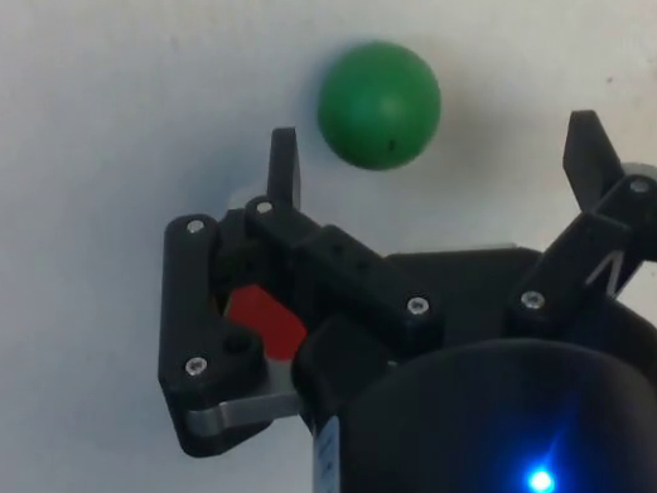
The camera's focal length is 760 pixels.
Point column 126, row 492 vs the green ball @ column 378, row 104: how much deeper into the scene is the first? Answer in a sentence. The additional distance from the camera to point column 126, row 492, beyond the green ball @ column 378, row 104, is 20.5 cm.
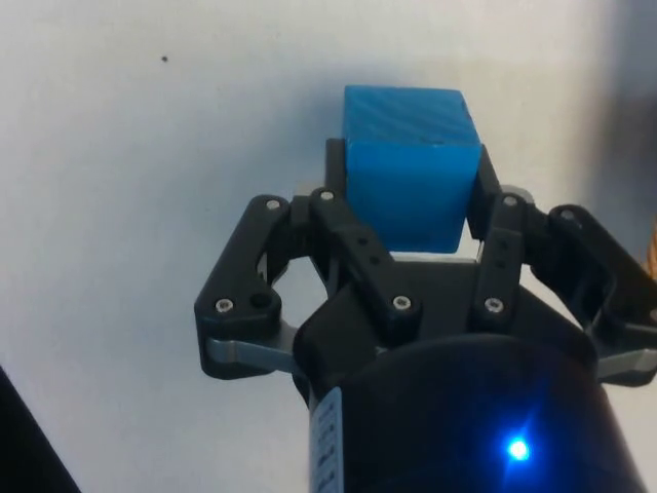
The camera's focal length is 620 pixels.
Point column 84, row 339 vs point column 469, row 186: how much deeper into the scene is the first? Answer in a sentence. The additional distance from the camera to point column 84, row 339, beyond point column 469, row 186, is 21.3 cm.
